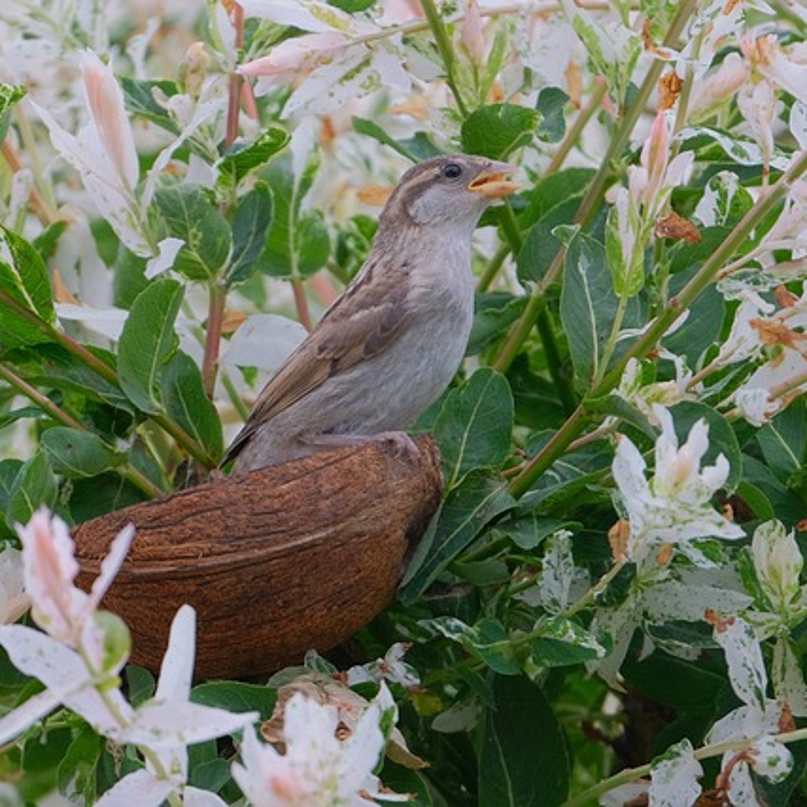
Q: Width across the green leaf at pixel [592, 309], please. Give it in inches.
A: Somewhere near 0.8in.
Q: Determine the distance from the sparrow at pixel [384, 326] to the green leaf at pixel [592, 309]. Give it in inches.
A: Just about 6.6in.
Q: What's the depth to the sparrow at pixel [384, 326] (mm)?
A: Estimated at 839mm.
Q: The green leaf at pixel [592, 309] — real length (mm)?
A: Roughly 39mm.
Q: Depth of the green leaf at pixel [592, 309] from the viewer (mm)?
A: Close to 681mm.
